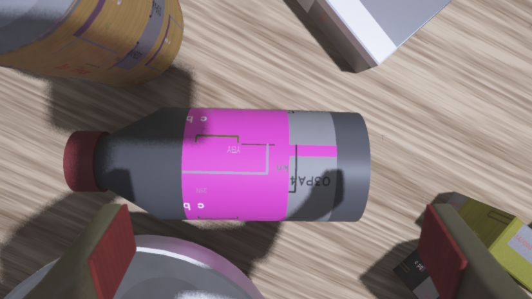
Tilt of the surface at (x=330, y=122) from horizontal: 56°
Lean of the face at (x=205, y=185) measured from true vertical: 80°
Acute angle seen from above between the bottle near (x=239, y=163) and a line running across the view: 1°
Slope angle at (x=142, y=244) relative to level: 90°
